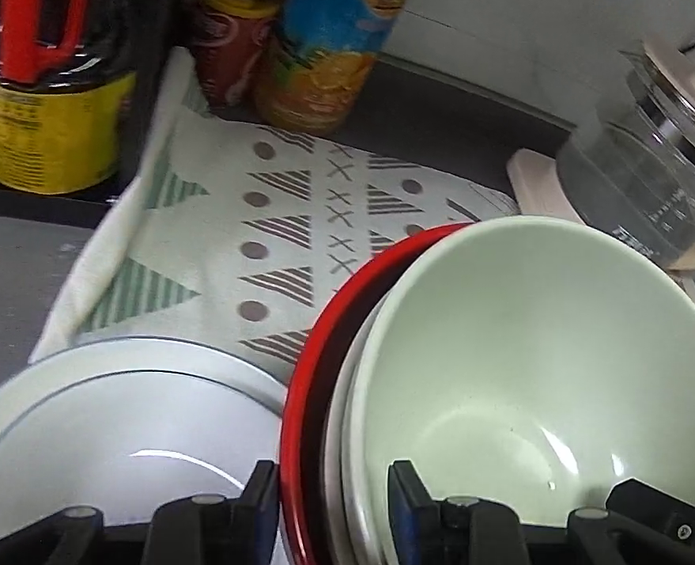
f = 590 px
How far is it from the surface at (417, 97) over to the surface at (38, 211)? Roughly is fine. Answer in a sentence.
The segment joining the surface at (417, 97) and the surface at (38, 211) has a length of 33 centimetres.

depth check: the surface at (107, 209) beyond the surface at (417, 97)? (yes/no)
no

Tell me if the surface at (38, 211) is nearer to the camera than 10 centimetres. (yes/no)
no

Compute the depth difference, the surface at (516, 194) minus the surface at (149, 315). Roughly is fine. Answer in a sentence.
Taking the surface at (149, 315) as the reference, the surface at (516, 194) is farther away by 19 centimetres.

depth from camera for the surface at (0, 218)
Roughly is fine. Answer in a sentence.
The camera sees the surface at (0, 218) at a depth of 32 centimetres.

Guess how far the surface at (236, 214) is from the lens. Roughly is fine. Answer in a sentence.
From the viewpoint of this photo, the surface at (236, 214) is 38 centimetres away.

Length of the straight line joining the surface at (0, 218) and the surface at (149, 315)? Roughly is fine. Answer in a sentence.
The vector from the surface at (0, 218) to the surface at (149, 315) has a length of 12 centimetres.

